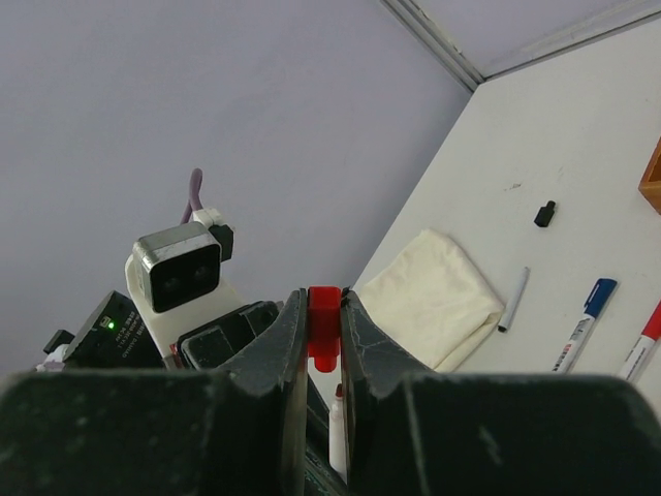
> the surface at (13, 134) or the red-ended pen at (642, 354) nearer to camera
The red-ended pen at (642, 354).
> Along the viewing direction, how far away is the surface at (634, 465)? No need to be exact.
Approx. 30 millimetres.
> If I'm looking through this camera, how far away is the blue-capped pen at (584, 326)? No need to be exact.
Approx. 373 millimetres.
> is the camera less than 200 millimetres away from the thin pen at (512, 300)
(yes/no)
No.
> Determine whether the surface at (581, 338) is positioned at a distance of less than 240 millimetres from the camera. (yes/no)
No.
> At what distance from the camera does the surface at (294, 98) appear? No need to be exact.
Approx. 768 millimetres.
